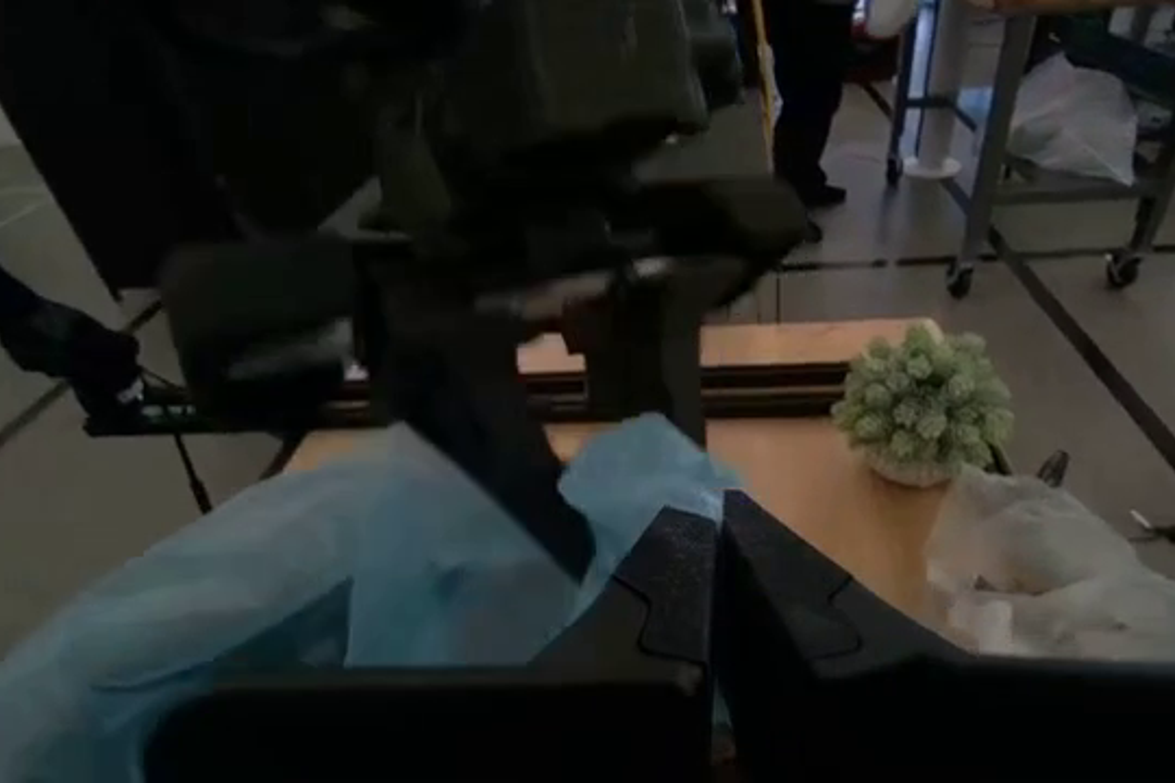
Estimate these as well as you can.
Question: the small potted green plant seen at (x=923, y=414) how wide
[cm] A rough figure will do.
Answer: ~13 centimetres

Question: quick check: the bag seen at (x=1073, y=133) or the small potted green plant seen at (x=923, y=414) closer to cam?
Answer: The small potted green plant

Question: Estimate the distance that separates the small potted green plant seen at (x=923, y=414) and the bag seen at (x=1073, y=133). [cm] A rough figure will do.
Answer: ~236 centimetres

